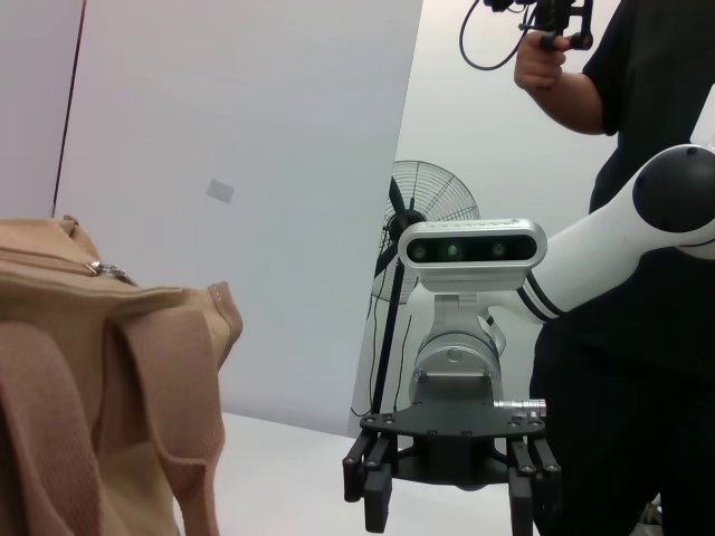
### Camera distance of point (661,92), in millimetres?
Its depth is about 815 millimetres.

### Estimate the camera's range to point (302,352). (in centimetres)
83.0 centimetres from the camera.

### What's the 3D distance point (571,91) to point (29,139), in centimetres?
I get 70.5 centimetres.

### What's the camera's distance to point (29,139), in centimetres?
About 76.5 centimetres.

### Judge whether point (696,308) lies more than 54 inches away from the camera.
No.

